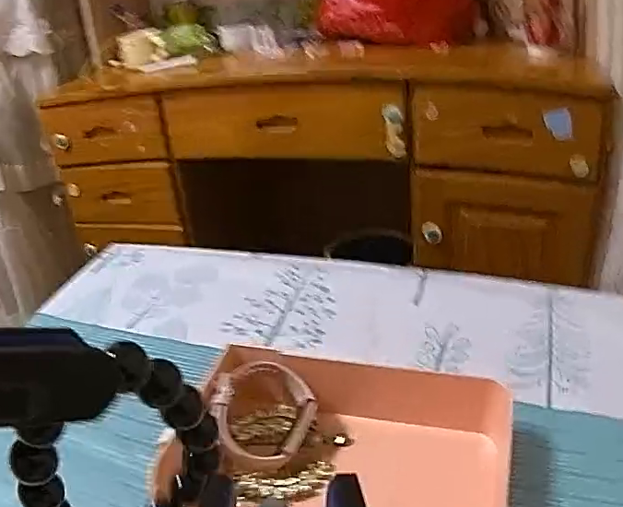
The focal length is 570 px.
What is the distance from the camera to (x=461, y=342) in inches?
15.94

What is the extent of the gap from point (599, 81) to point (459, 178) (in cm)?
31.5

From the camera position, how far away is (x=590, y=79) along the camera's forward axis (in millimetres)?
854

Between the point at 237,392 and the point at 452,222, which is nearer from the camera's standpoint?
the point at 237,392

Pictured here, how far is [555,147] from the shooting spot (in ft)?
2.954

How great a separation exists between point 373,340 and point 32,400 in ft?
1.063

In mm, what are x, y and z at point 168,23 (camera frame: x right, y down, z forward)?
(-395, -671, 1490)

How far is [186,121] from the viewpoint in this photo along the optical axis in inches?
43.59

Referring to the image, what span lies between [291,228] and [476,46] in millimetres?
720

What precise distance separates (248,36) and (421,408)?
109.9cm

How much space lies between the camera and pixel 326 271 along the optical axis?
0.509 m

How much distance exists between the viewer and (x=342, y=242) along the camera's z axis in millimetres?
1462

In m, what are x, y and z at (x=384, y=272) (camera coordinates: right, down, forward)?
(0.065, 0.016, 0.498)

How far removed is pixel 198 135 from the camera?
3.656ft

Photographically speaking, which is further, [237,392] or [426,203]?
[426,203]

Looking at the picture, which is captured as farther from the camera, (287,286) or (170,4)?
(170,4)

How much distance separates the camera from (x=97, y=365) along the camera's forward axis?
5.12 inches

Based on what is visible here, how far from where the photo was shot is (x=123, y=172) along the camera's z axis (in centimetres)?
121.3

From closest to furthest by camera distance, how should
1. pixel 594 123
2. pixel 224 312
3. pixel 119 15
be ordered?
pixel 224 312, pixel 594 123, pixel 119 15

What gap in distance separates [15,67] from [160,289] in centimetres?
109.5

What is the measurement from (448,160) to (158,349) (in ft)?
2.302

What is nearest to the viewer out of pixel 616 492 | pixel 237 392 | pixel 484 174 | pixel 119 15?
pixel 616 492

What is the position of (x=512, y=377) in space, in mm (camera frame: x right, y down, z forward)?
(141, 82, 368)
